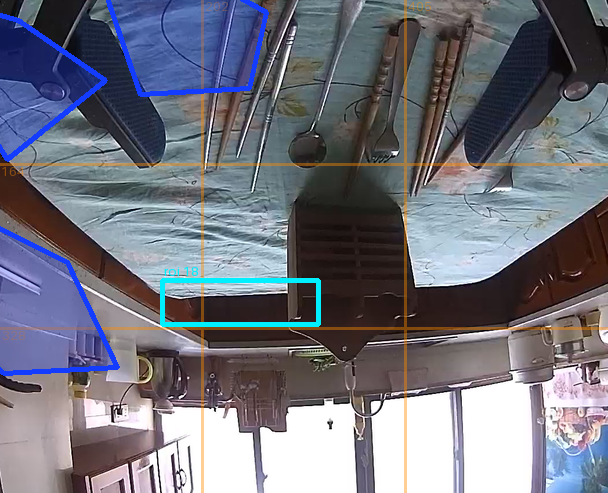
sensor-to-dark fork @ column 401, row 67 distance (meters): 0.2
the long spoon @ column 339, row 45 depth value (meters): 0.2
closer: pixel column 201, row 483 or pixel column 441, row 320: pixel column 441, row 320
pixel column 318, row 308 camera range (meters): 0.4
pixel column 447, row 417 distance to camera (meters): 2.0
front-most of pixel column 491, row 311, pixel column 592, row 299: pixel column 592, row 299
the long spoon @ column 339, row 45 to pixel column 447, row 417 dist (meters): 2.4
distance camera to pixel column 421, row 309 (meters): 1.5
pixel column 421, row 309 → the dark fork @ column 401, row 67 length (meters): 1.4
